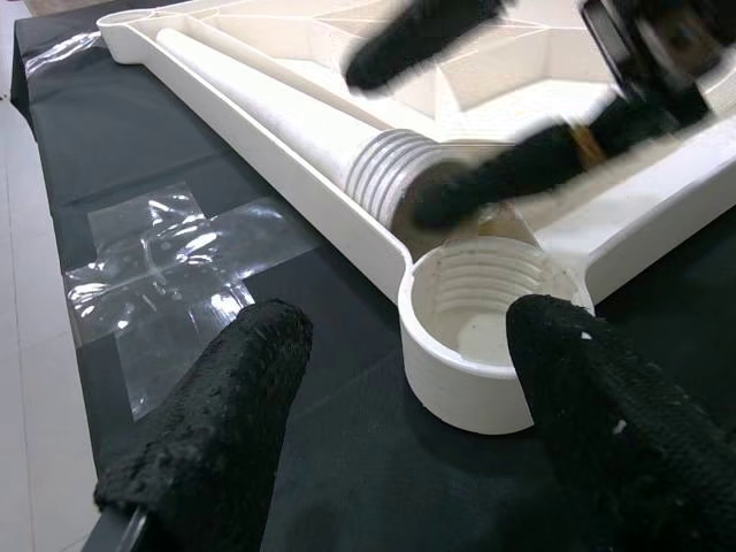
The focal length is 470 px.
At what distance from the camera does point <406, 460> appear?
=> ~154 mm.
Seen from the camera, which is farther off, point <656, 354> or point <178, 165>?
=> Point <178, 165>.
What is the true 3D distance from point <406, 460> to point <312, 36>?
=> ~383 mm.
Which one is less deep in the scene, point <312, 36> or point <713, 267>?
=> Point <713, 267>.
